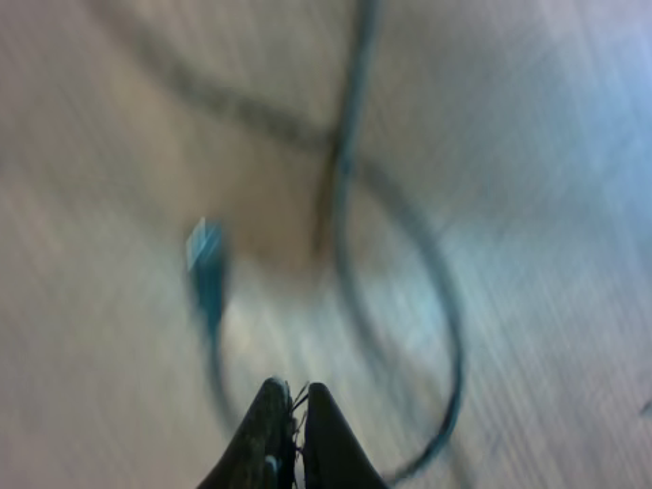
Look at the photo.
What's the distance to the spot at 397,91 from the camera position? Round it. 17 cm
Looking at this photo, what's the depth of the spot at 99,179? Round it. 17 cm
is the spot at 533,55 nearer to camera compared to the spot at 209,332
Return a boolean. true
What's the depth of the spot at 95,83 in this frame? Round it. 17 cm
